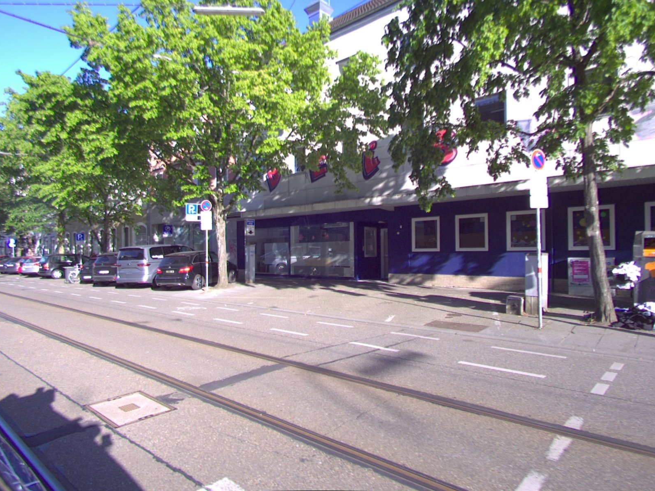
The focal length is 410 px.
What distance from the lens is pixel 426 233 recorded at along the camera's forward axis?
57.5 ft

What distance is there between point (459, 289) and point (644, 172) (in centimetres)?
643

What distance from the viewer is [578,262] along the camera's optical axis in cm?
1214

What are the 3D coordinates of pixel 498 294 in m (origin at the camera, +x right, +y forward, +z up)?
(5.47, 13.17, -1.52)

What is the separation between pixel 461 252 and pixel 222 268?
9.29 meters

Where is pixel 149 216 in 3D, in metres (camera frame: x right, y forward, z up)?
(-13.26, 30.32, 2.14)

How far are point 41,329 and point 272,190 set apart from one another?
14196 millimetres

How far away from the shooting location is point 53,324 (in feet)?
29.6

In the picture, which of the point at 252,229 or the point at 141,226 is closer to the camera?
the point at 252,229

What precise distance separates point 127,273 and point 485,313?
1475 cm

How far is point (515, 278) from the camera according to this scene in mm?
13626

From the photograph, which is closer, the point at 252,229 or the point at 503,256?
the point at 503,256

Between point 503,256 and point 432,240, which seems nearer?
point 503,256

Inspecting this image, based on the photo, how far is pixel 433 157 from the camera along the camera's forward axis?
10.3m

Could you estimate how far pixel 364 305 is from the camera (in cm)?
1175

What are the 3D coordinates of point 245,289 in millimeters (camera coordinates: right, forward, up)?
(-3417, 16964, -1781)

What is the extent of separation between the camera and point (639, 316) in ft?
25.9

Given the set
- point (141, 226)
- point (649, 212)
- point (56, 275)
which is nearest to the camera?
point (649, 212)

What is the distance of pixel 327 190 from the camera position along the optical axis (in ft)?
62.1

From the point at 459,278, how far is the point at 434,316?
18.4 feet

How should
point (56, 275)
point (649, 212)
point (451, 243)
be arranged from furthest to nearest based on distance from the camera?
1. point (56, 275)
2. point (451, 243)
3. point (649, 212)

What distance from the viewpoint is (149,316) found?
10231 mm

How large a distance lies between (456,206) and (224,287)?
9.47 metres
